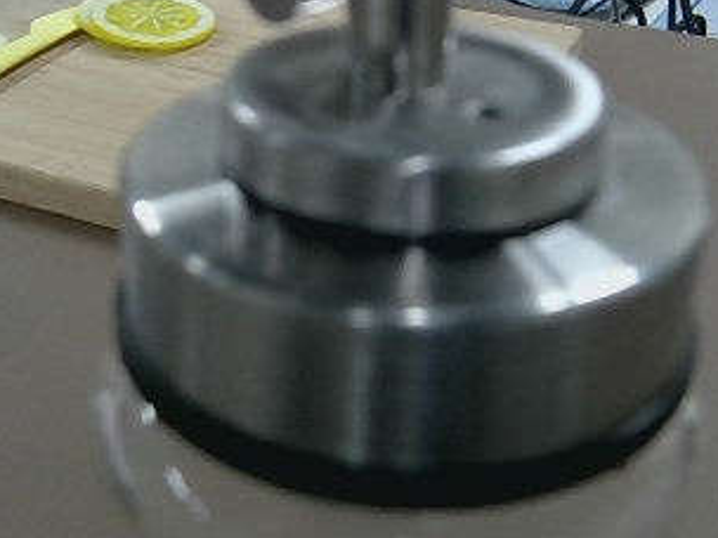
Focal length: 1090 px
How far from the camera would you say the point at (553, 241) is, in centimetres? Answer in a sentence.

The distance between the lens and the point at (553, 241) is 8.6 cm.

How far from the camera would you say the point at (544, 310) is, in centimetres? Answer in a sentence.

The distance between the lens and the point at (544, 310) is 8.2 cm.

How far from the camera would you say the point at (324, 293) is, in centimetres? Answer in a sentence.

The distance between the lens and the point at (324, 293) is 8.1 cm.

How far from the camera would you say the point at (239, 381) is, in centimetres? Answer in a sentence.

The distance between the lens and the point at (239, 381) is 8.5 cm.

